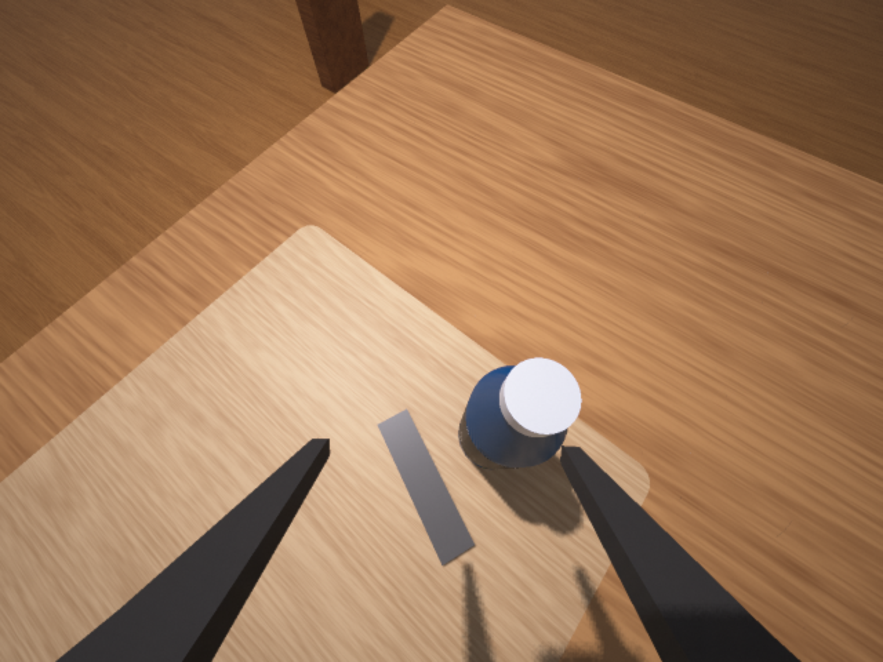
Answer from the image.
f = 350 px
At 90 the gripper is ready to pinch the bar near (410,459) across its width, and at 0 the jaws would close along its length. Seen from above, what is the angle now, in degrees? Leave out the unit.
60
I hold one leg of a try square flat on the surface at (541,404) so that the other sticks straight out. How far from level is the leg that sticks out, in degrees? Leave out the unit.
90
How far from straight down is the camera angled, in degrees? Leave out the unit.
22
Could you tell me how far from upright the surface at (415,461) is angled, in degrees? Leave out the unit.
90
